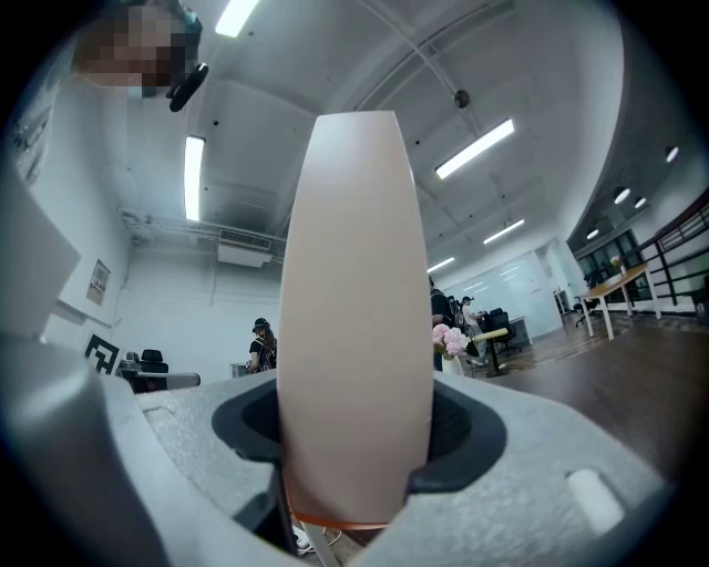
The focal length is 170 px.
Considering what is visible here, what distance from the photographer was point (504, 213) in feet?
12.379

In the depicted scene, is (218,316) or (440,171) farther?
(218,316)

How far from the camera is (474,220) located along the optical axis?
4150 millimetres

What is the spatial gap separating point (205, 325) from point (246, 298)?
934 mm

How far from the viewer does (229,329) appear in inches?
103.91

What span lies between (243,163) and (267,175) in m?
0.422

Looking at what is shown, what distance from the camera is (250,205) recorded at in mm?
2612

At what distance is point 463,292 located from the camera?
5.154 metres

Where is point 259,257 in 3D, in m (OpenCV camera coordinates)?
(-1.873, -0.538, 3.005)

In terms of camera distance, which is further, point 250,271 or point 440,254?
point 440,254

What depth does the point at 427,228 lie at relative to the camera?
14.790ft

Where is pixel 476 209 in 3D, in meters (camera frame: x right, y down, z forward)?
(3.373, -2.093, 3.854)

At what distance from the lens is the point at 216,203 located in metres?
2.317

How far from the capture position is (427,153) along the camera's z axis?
235.9 centimetres

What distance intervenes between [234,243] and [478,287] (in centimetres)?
660.5

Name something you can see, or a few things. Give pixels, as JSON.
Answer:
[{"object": "folder", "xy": [355, 322]}]

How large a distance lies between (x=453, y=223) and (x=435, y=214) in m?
0.882

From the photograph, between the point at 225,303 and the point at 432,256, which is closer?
the point at 225,303
